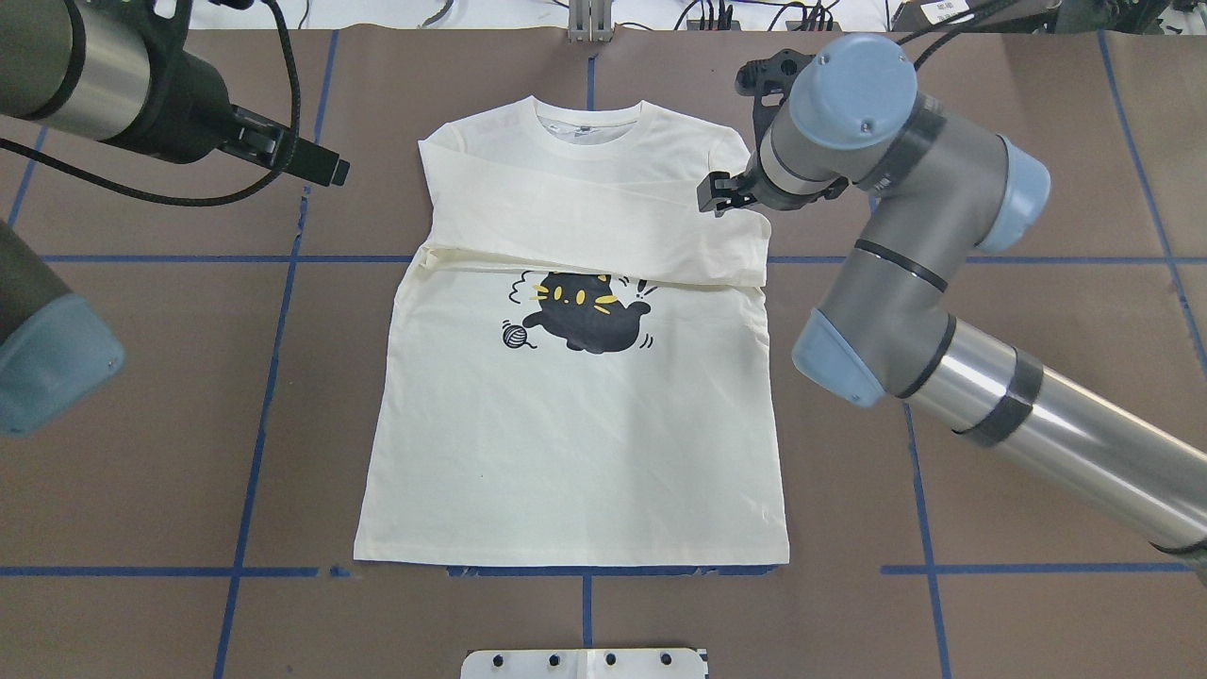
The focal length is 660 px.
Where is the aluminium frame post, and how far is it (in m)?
(589, 21), 0.991 m
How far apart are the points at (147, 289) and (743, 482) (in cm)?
81.3
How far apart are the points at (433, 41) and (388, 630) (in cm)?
84.4
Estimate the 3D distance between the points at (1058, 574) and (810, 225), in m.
0.518
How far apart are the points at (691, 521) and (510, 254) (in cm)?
41.8
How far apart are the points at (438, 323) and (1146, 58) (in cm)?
115.3
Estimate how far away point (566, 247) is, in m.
0.897
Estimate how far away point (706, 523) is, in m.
0.775
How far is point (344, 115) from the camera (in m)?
0.975
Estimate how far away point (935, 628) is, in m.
0.738
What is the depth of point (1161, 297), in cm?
89.1
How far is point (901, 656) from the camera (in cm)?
73.0
